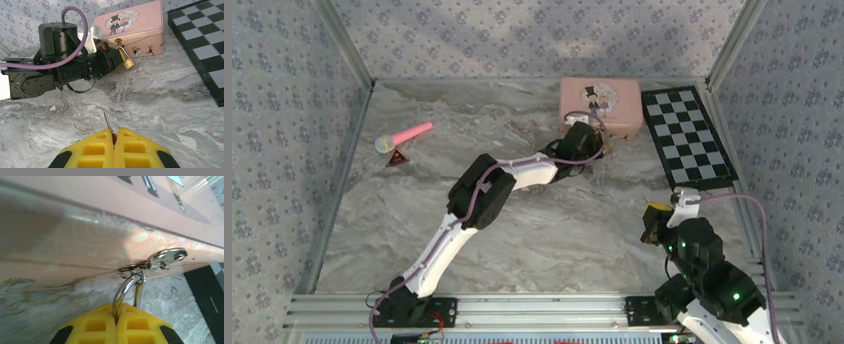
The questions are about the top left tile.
The point at (105, 46) lies at roughly 33.1 cm from the camera.
The distance separating the point at (177, 37) and the brass padlock located at (128, 63) is roughly 18.0 cm.
Of the point at (158, 71) and the point at (20, 18), the camera is closer to the point at (158, 71).
In this image, the brass padlock located at (128, 63) is behind the point at (18, 89) by roughly 15.9 cm.
Of the point at (177, 37) and the point at (159, 117), the more remote from the camera is the point at (177, 37).
A string stretched from the point at (18, 89) to the point at (159, 117) would measure 27.9 cm.
